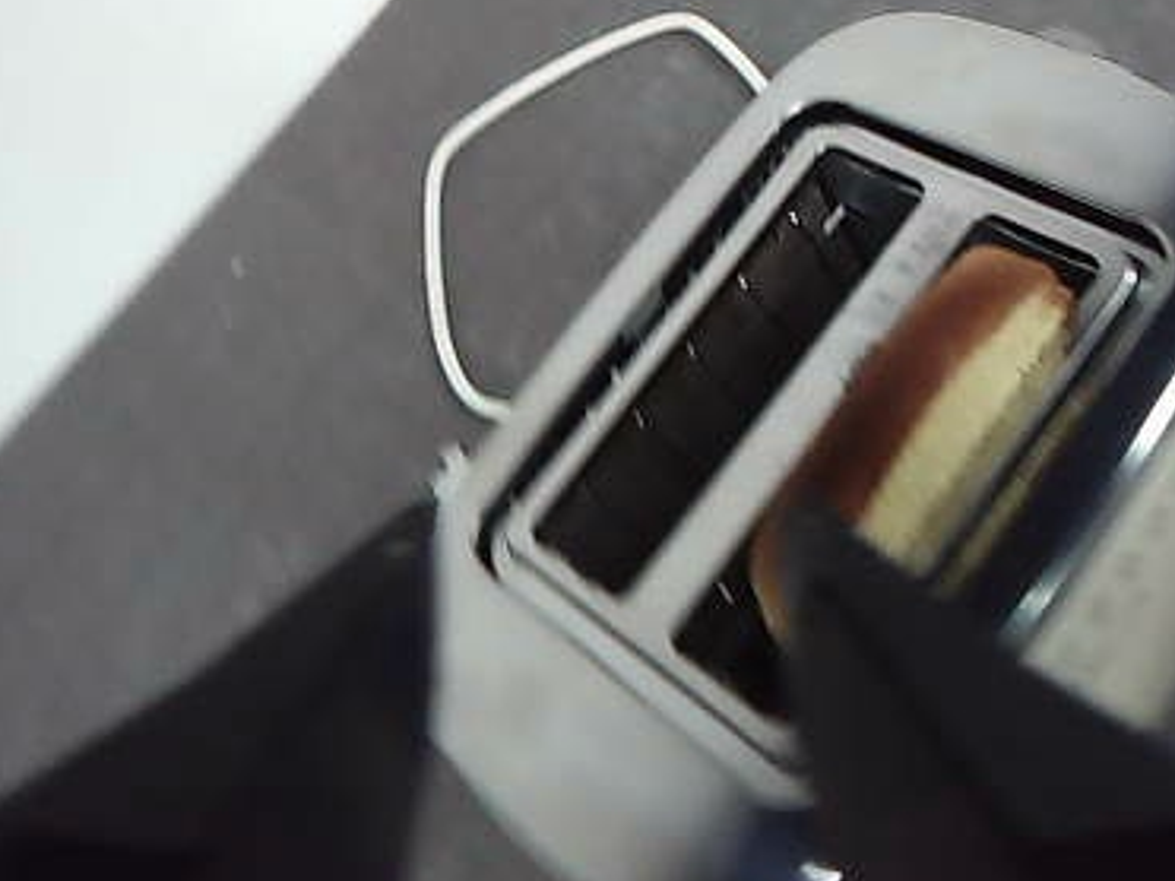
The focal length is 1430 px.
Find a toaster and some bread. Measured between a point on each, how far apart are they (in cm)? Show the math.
Toaster: pixel (609, 705), depth ≈ 34.9 cm
Bread: pixel (961, 366), depth ≈ 35.7 cm
Offset in the image plane ≈ 11.9 cm
Depth offset = 35.7 - 34.9 = 0.8 cm
Straight-line distance = √(offset in the image plane² + depth offset²) = √(11.9² + 0.8²) = 11.9 cm
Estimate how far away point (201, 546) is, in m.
0.666
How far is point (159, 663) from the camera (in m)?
0.641
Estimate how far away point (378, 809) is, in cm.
10.5
